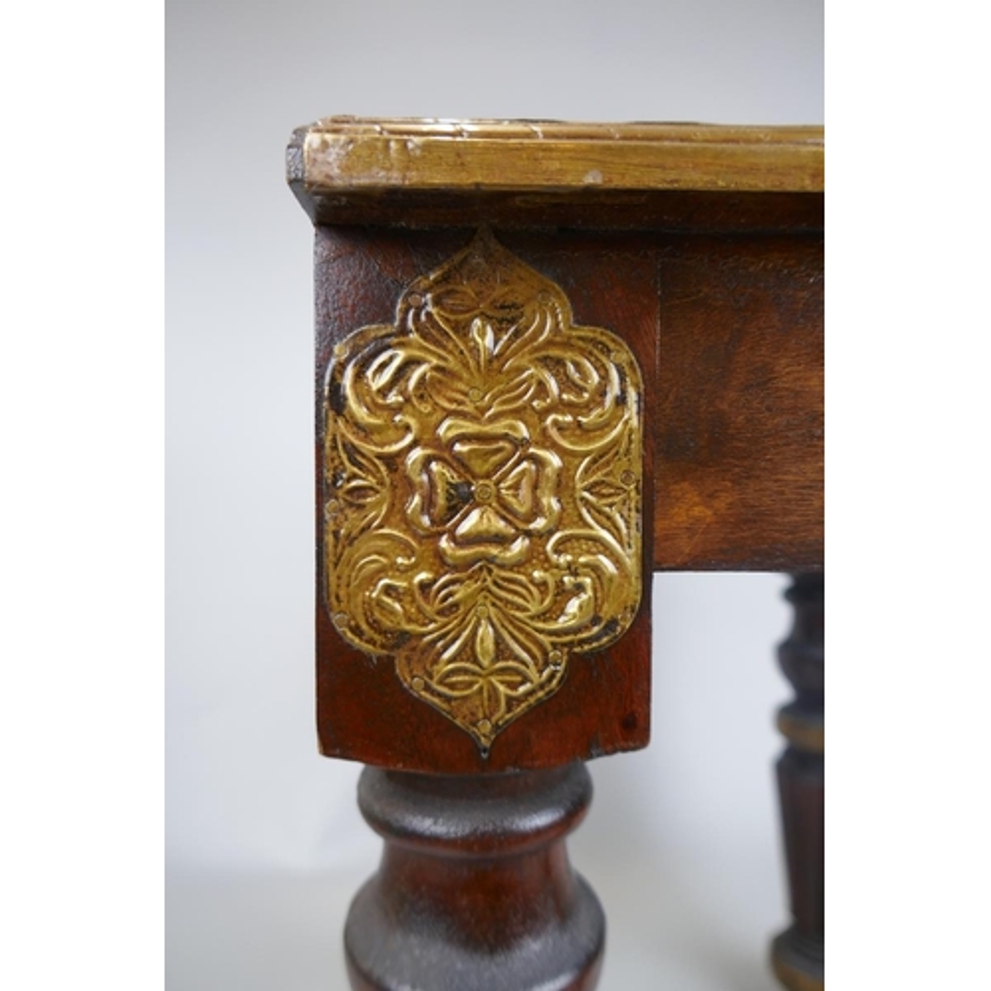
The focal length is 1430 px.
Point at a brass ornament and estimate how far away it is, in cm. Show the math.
Position in the image: (482, 488)
Opposite edges: (482, 750), (486, 230)
Span in the image = √((486 - 482)² + (750 - 230)²) = 520 px
Physical span ≈ 10.5 cm
Distance = focal length · physical span / span in the image = 1430 · 10.5 / 520 = 28.9 cm
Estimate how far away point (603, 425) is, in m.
0.292
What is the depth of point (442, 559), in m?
0.288
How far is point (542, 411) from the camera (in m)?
0.289
